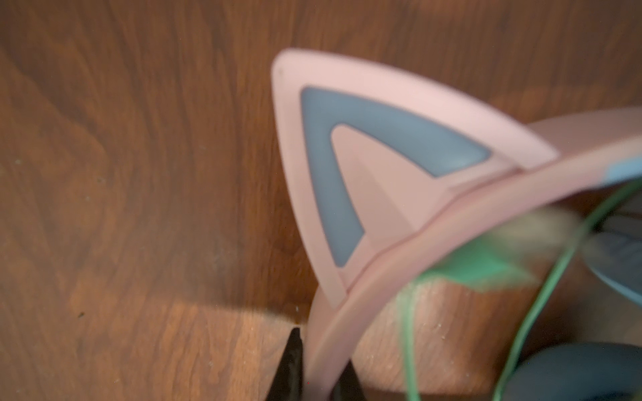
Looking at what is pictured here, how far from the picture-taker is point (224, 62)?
0.070 m

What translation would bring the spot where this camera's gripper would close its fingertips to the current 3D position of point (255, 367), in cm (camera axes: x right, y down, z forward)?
(-2.9, 2.3, 1.7)

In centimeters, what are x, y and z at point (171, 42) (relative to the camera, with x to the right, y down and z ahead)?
(-4.3, -4.7, 6.8)

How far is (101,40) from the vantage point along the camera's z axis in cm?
6.7

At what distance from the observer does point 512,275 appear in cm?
10.0

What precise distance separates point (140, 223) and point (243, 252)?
4.0 centimetres

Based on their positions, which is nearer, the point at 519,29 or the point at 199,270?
the point at 519,29

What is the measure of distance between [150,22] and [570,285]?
188 mm

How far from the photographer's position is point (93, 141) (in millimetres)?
76

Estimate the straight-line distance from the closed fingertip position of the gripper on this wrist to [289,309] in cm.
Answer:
1.5

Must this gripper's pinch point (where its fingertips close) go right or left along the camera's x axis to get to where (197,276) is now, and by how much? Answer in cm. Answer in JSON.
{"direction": "left", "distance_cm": 4.8}

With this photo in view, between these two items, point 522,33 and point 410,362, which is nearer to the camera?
point 522,33

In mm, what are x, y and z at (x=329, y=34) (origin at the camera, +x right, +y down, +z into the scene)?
(4, -49, 69)

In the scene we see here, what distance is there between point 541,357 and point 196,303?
0.167 metres

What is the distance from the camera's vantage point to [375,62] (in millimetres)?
71

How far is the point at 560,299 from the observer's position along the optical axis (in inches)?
4.11

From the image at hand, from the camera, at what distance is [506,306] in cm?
10.5

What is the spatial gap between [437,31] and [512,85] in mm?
31

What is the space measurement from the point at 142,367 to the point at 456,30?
0.182 m

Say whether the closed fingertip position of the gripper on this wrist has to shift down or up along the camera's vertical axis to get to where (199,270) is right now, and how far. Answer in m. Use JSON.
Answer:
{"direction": "up", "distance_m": 0.027}

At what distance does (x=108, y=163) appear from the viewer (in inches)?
3.09

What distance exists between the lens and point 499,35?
0.070 m

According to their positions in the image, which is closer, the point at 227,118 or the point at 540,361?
the point at 227,118

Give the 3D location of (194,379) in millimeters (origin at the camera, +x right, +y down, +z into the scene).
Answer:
(-61, 80, 113)
